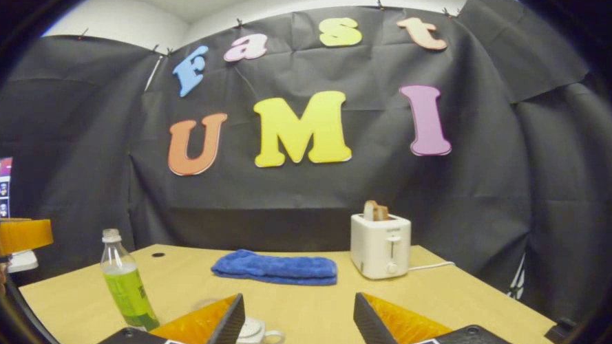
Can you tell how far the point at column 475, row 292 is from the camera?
Approx. 11.3 inches.
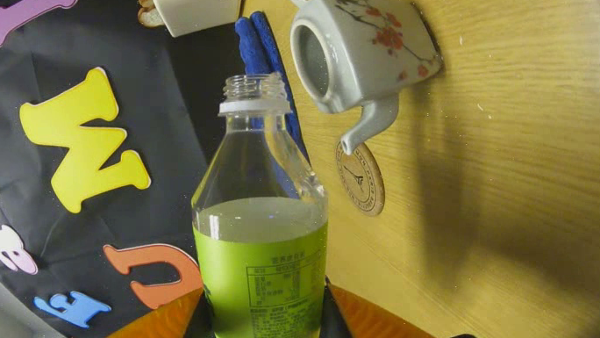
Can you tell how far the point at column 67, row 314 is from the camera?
Approx. 26.5 inches.
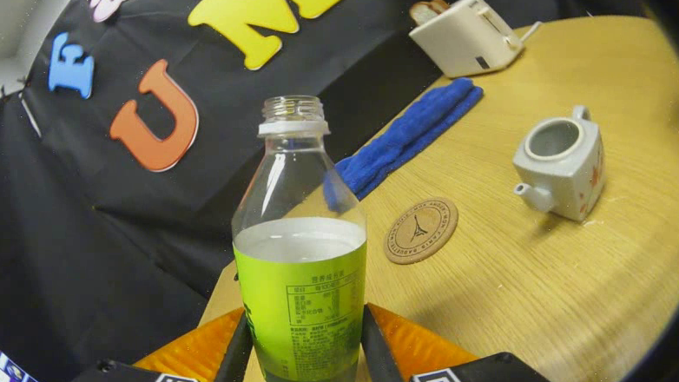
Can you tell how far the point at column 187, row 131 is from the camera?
Approx. 24.4 inches.
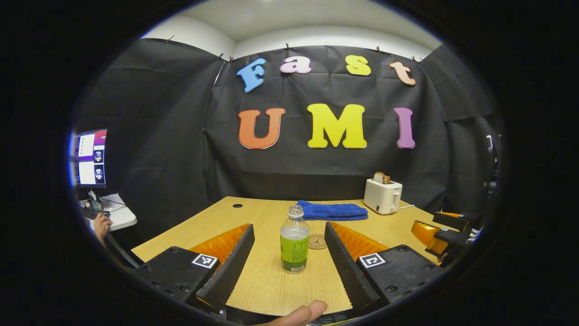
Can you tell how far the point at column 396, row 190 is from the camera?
Approx. 19.3 inches.
